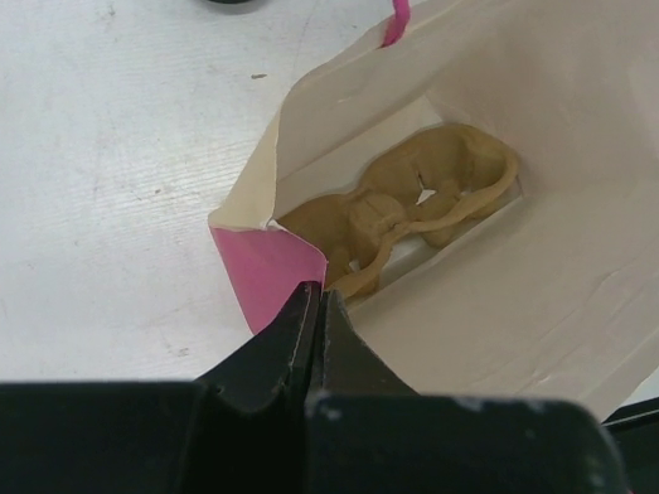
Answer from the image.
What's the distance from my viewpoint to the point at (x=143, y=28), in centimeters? 39.1 cm from the camera.
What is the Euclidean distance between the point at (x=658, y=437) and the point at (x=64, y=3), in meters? Looks like 0.630 m.
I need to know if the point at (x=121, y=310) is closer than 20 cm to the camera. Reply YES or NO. NO
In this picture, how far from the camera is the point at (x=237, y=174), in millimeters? Looks like 402 mm.
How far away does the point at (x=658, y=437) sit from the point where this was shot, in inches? Roughly 17.6 in.
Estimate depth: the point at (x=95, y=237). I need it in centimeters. Estimated at 39.2 cm.
